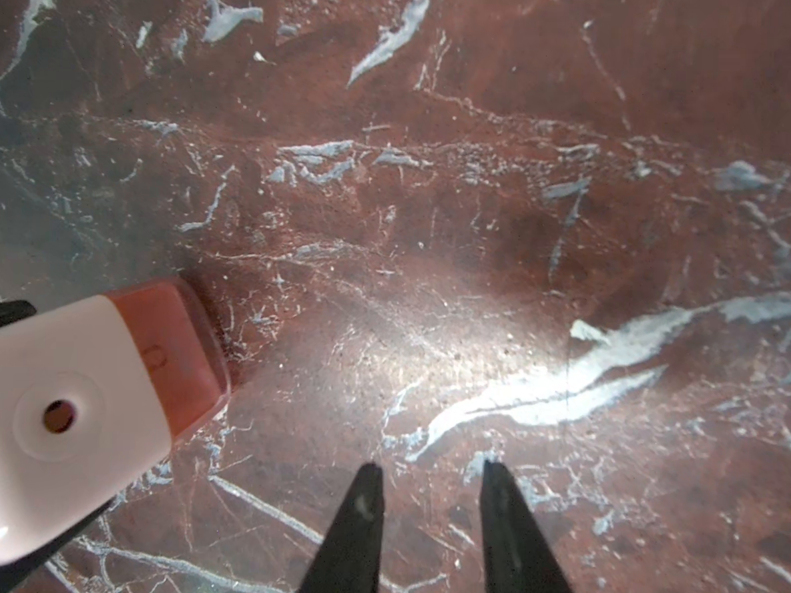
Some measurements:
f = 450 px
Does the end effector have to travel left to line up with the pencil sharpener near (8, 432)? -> Yep
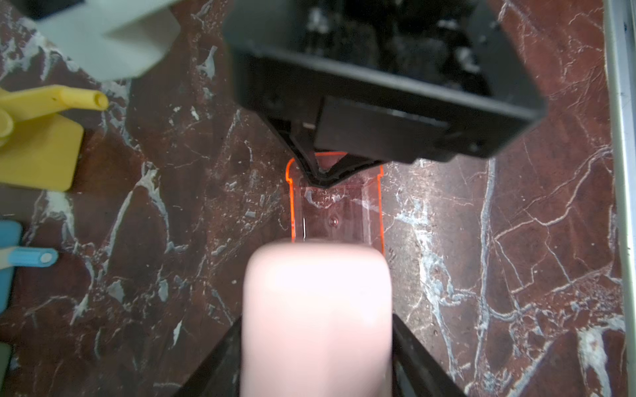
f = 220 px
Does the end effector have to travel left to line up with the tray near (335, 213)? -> Nope
